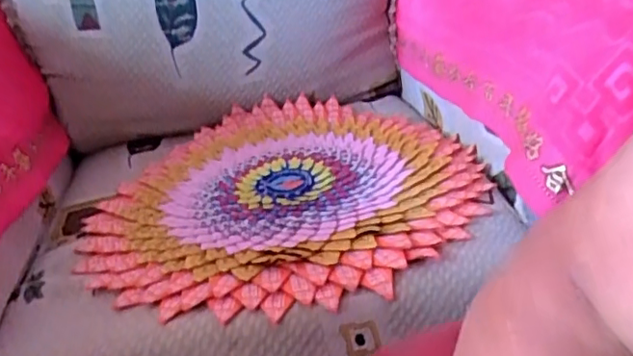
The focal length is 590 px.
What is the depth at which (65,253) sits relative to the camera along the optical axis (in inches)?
25.84

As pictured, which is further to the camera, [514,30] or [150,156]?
[150,156]

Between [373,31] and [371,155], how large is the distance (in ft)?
1.046

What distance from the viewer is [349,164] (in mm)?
721

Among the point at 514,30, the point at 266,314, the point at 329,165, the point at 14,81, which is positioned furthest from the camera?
the point at 14,81

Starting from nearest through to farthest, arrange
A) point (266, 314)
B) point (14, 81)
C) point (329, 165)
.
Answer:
point (266, 314) → point (329, 165) → point (14, 81)

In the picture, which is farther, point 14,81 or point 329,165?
point 14,81

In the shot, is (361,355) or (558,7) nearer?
(361,355)

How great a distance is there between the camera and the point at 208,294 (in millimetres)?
511

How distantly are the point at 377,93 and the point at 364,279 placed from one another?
1.654 feet

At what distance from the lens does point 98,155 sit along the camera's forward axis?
36.15 inches

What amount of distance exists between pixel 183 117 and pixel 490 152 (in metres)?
0.454

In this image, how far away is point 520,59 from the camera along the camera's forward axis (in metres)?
0.603

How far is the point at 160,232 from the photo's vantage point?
0.637m

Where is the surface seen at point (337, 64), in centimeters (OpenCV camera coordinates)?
(3.3, -17.8, 91.8)

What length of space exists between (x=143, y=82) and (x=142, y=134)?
0.082 meters

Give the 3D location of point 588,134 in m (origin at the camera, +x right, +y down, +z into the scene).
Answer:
(0.226, -0.036, 0.482)

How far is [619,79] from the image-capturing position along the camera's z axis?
0.466 metres

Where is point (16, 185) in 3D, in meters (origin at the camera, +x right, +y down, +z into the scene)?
(-0.337, 0.008, 0.667)

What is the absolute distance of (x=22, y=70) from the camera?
0.857 m

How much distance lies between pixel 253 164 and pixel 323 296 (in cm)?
31.2

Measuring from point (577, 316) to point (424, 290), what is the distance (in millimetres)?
259

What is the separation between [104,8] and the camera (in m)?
0.847
